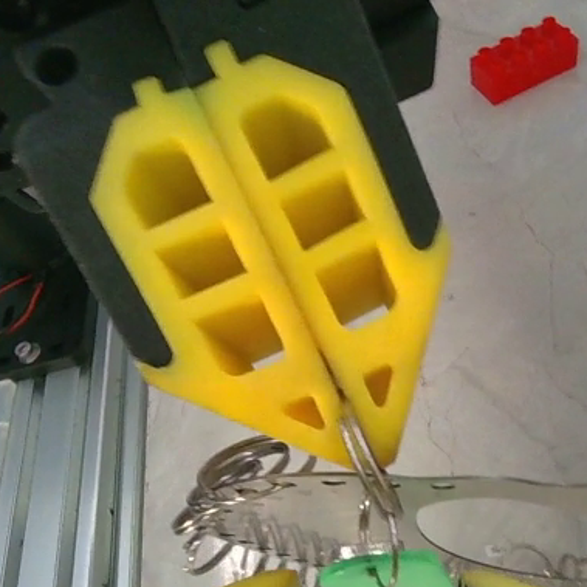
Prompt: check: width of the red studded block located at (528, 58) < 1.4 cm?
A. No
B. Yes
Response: A

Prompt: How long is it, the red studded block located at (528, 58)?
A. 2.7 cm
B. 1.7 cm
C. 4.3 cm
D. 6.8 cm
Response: D

